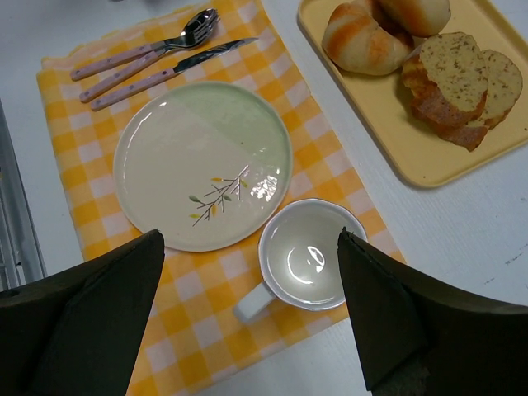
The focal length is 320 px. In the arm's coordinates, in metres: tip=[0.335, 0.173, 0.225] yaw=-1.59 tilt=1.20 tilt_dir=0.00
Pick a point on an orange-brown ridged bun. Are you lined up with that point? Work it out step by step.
Orange-brown ridged bun: pixel (363, 41)
Spot straight below the gripper: (262, 264)
Error right in the image ~ 0.111 m
Error up in the image ~ 0.257 m
Image right, in the arm's axes = (cos(yaw), sin(yaw)) = (cos(-1.59), sin(-1.59)) = (-0.019, -1.000)
Image up, in the arm's axes = (-sin(yaw), cos(yaw)) = (1.000, -0.019)
Move = error right * image right + error up * image up = 0.111 * (-0.019, -1.000) + 0.257 * (1.000, -0.019) = (0.255, -0.116) m
New position = tip + move = (0.335, 0.173) + (0.255, -0.116) = (0.590, 0.057) m
Length of the move = sqrt(0.255**2 + (-0.116)**2) = 0.280 m
Lined up (within 0.02 m)? 0.280 >= 0.02, so no
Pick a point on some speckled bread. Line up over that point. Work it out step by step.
Speckled bread: pixel (462, 87)
Spot straight below the gripper: (262, 264)
Error right in the image ~ 0.208 m
Error up in the image ~ 0.190 m
Image right, in the arm's axes = (cos(yaw), sin(yaw)) = (cos(-1.59), sin(-1.59)) = (-0.019, -1.000)
Image up, in the arm's axes = (-sin(yaw), cos(yaw)) = (1.000, -0.019)
Move = error right * image right + error up * image up = 0.208 * (-0.019, -1.000) + 0.190 * (1.000, -0.019) = (0.186, -0.212) m
New position = tip + move = (0.335, 0.173) + (0.186, -0.212) = (0.521, -0.039) m
Length of the move = sqrt(0.186**2 + (-0.212)**2) = 0.282 m
Already lined up (within 0.02 m)? 0.282 >= 0.02, so no
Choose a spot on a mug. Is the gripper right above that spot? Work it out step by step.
Mug: pixel (312, 254)
Spot straight below the gripper: (262, 264)
Error right in the image ~ 0.047 m
Error up in the image ~ 0.022 m
Image right, in the arm's axes = (cos(yaw), sin(yaw)) = (cos(-1.59), sin(-1.59)) = (-0.019, -1.000)
Image up, in the arm's axes = (-sin(yaw), cos(yaw)) = (1.000, -0.019)
Move = error right * image right + error up * image up = 0.047 * (-0.019, -1.000) + 0.022 * (1.000, -0.019) = (0.021, -0.047) m
New position = tip + move = (0.335, 0.173) + (0.021, -0.047) = (0.356, 0.126) m
Length of the move = sqrt(0.021**2 + (-0.047)**2) = 0.051 m
Lined up (within 0.02 m)? 0.051 >= 0.02, so no
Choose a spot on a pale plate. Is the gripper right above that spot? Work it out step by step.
Pale plate: pixel (202, 165)
Spot straight below the gripper: (262, 264)
Error right in the image ~ -0.075 m
Error up in the image ~ 0.128 m
Image right, in the arm's axes = (cos(yaw), sin(yaw)) = (cos(-1.59), sin(-1.59)) = (-0.019, -1.000)
Image up, in the arm's axes = (-sin(yaw), cos(yaw)) = (1.000, -0.019)
Move = error right * image right + error up * image up = -0.075 * (-0.019, -1.000) + 0.128 * (1.000, -0.019) = (0.129, 0.073) m
New position = tip + move = (0.335, 0.173) + (0.129, 0.073) = (0.464, 0.246) m
Length of the move = sqrt(0.129**2 + 0.073**2) = 0.148 m
Lined up (within 0.02 m)? 0.148 >= 0.02, so no
